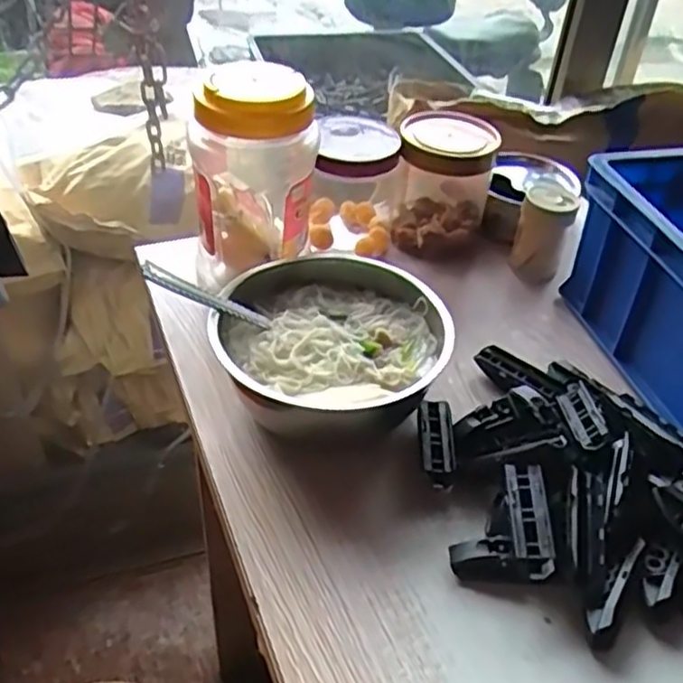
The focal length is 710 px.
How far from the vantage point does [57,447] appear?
4.169 feet

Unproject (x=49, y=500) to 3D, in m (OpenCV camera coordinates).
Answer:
(-0.509, 0.276, 1.233)

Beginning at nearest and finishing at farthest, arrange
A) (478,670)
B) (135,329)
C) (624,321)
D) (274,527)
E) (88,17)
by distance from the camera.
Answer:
(478,670), (274,527), (624,321), (135,329), (88,17)

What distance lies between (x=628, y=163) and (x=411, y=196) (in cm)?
21.1

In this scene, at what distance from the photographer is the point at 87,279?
1.226m

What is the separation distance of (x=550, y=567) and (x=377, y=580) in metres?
0.096

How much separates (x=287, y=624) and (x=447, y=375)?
22.7 cm

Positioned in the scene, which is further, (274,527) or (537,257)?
(537,257)

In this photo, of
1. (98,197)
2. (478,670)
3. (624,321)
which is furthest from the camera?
(98,197)

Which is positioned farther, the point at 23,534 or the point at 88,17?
the point at 88,17

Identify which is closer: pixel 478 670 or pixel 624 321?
pixel 478 670

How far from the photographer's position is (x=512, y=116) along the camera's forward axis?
2.494 ft

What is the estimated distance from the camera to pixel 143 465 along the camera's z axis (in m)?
1.268

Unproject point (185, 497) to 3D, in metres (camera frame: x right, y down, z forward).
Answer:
(-0.276, 0.276, 1.254)

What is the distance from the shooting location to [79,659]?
1.114m

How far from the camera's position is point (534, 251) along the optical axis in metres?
0.631

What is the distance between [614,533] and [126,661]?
0.960 meters

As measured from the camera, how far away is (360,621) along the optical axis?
382mm

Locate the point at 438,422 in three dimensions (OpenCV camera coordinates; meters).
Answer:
(0.065, 0.054, 0.476)

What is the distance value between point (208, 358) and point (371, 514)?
167 millimetres

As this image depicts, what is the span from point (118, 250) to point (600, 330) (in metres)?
0.790

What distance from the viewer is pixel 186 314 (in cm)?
55.1

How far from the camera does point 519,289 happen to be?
0.639 m
